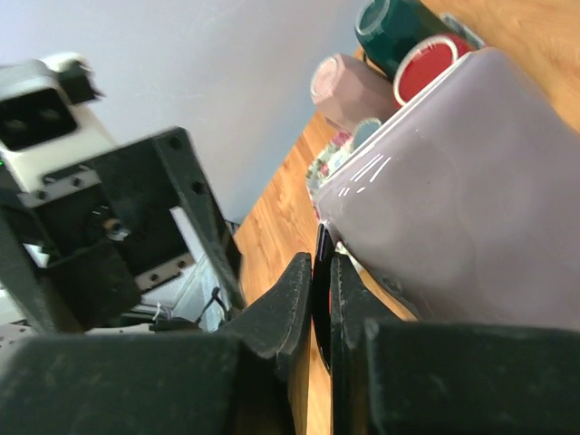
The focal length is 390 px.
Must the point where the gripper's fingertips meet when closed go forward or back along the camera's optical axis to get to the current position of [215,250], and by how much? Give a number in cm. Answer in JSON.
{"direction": "forward", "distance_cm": 7.8}

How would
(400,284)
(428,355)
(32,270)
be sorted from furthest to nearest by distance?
(32,270)
(400,284)
(428,355)

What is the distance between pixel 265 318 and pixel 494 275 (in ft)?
0.244

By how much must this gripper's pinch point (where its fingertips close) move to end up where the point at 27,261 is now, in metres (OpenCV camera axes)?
(-0.148, 0.007, 0.072)

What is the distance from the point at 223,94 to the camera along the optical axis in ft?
2.200

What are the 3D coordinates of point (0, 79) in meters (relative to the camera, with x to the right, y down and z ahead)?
(-0.154, -0.074, 0.219)

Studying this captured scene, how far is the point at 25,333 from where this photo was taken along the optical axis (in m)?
0.487

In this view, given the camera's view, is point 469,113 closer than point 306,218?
Yes

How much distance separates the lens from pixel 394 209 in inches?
4.52

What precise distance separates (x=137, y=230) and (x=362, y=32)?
30.5cm

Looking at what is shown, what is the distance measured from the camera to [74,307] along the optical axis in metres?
0.254

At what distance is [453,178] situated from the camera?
4.37 inches

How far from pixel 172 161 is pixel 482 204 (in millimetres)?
191

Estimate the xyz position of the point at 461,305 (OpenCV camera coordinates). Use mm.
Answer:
(54, 28, 118)

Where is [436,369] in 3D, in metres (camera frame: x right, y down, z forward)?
(0.012, 0.013, 0.031)

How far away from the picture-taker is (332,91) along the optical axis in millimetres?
426

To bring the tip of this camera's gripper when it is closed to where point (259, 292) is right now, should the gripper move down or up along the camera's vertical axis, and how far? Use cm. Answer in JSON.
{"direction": "down", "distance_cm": 10.8}

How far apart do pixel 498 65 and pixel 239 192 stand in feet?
2.357

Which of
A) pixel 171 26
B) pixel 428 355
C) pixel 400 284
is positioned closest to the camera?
pixel 428 355

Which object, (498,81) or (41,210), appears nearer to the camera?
(498,81)

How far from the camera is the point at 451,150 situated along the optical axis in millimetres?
110

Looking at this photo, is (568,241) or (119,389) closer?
(119,389)

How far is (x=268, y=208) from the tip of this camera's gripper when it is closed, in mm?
565

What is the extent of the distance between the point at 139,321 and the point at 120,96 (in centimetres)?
52.6

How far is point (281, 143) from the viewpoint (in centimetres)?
75.6

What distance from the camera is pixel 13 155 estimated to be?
24.2cm
